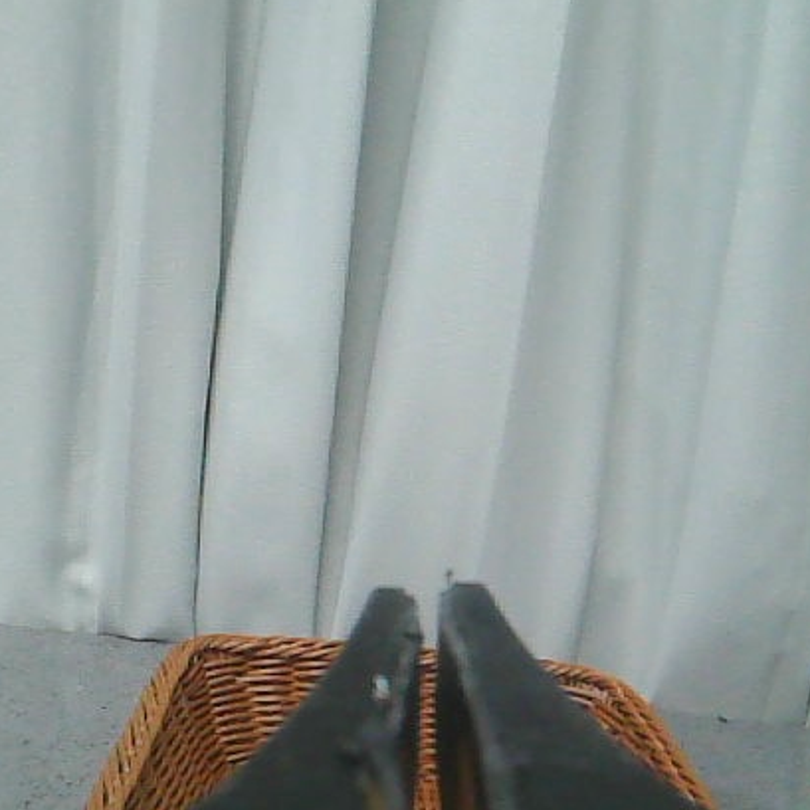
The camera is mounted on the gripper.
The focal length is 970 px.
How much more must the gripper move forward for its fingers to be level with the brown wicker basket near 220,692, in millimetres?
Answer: For the fingertips to be even with the brown wicker basket near 220,692, the arm must advance 327 millimetres.
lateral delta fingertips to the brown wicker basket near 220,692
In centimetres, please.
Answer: I need to move sideways to line up with the brown wicker basket near 220,692, and the move is 10.1 centimetres left.
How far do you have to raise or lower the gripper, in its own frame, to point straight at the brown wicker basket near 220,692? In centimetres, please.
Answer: The up/down move of the end effector in its own frame that lines it up with the brown wicker basket near 220,692 is 23.4 centimetres down.
